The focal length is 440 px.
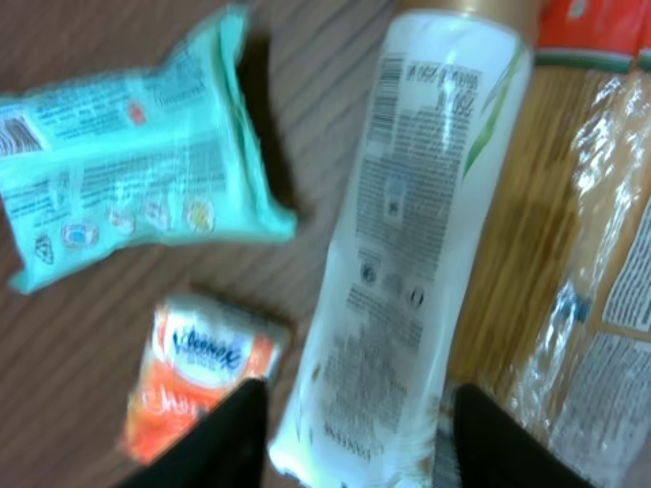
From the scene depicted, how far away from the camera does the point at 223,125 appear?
0.16 meters

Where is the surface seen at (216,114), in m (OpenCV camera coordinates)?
(-0.038, -0.046, 0.159)

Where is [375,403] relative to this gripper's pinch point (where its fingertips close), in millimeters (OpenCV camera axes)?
(10, 22, 59)

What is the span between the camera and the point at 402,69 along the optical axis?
129mm

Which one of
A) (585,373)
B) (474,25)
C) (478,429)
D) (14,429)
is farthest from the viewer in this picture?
(14,429)

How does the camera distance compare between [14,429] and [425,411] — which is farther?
[14,429]

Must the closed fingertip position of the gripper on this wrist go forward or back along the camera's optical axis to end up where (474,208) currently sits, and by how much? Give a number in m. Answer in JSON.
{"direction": "forward", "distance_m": 0.033}

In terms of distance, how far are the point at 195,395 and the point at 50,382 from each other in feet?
0.31

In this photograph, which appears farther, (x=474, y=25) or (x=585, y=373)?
(x=585, y=373)

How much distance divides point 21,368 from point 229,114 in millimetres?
171

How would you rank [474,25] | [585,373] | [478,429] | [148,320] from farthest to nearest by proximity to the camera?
[148,320]
[585,373]
[474,25]
[478,429]

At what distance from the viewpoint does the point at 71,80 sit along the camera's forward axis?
197 millimetres

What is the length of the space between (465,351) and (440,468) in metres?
0.04

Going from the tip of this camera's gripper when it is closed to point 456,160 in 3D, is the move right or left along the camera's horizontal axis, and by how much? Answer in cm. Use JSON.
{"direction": "right", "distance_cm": 3.0}

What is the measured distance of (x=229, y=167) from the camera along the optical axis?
0.16 m

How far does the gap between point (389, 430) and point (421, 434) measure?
11mm

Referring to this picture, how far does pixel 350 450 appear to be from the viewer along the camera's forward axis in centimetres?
16.4

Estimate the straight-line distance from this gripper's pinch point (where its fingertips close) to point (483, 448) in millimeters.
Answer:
30

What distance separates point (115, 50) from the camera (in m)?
0.19

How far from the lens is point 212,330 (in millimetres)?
176

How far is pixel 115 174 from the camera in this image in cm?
17.3

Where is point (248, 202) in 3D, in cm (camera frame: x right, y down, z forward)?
(-2.7, -1.5, 16.0)

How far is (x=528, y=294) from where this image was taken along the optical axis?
144mm

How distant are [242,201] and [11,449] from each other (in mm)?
193

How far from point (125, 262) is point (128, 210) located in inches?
1.58

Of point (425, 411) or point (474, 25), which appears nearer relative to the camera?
point (474, 25)

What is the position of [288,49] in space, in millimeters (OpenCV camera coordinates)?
(-15, -78, 178)
